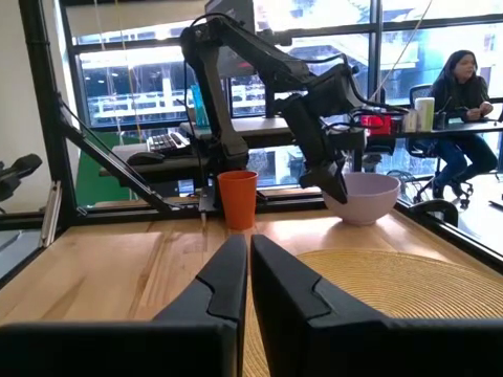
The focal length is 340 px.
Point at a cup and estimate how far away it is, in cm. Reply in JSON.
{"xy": [237, 181], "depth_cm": 65.7}
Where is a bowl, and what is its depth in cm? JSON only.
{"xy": [357, 208], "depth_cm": 63.0}
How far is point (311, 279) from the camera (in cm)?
7.4
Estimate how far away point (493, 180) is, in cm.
317.4
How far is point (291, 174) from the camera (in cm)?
340.7
